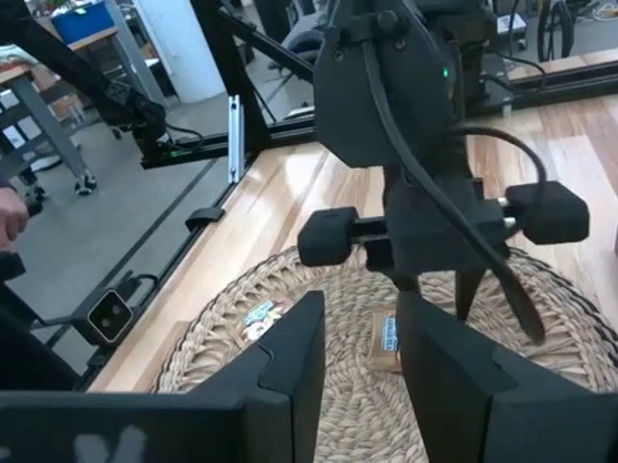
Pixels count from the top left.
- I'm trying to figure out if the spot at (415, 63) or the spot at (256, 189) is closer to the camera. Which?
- The spot at (415, 63).
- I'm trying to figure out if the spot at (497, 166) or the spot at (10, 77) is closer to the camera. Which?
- The spot at (497, 166).
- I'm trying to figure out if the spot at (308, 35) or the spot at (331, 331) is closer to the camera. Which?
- The spot at (331, 331).
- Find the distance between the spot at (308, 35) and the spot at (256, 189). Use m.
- 0.56 meters.
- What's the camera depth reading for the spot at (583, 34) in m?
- 2.55 meters.
